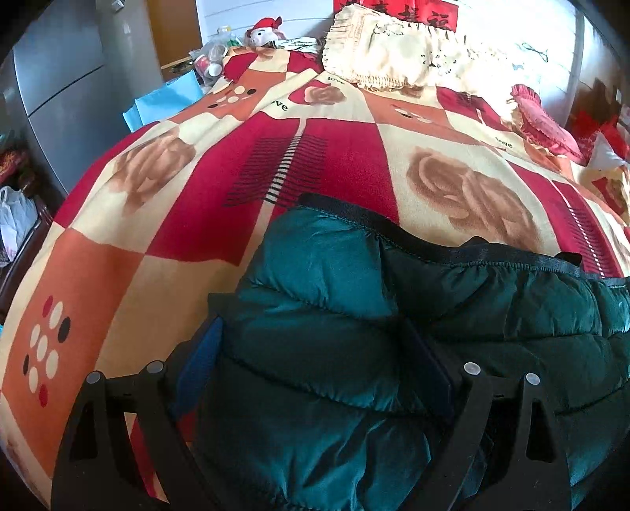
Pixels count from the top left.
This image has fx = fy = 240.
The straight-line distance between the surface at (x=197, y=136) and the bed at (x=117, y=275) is 27.8 centimeters.
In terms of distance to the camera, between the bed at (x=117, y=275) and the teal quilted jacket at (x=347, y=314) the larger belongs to the bed.
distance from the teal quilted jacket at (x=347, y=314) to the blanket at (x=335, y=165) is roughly 21.3 centimeters
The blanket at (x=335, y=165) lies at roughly 27.7 centimeters from the camera.
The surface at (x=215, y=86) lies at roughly 55.9 centimeters from the camera.
